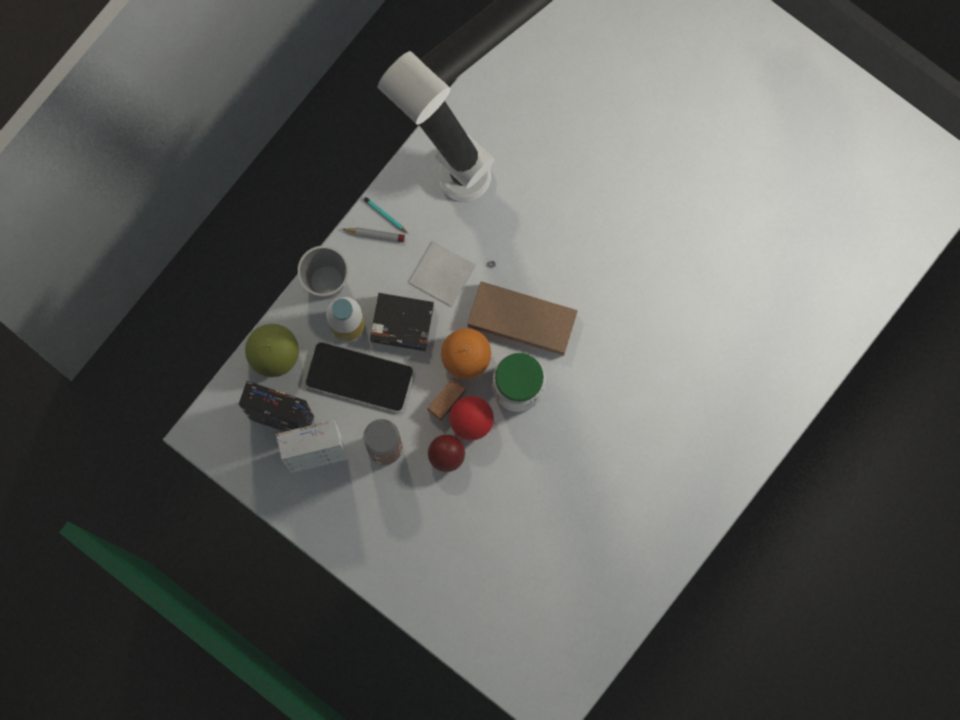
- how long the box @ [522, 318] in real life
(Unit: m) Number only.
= 0.15
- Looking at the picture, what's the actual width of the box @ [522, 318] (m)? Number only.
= 0.07
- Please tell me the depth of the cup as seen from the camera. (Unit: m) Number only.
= 3.42
